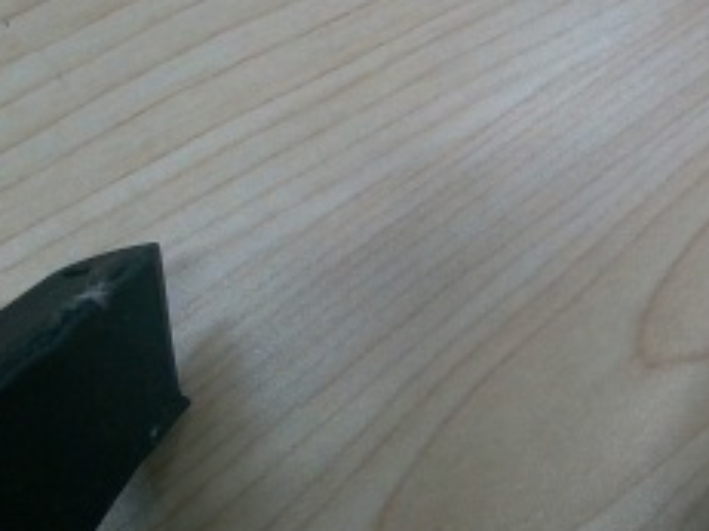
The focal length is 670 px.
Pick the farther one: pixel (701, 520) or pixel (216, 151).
Pixel (216, 151)
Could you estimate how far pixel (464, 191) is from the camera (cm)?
10.9cm
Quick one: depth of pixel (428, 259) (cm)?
10.5cm
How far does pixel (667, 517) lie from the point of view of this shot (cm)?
8.6cm
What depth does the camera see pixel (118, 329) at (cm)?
7.7cm
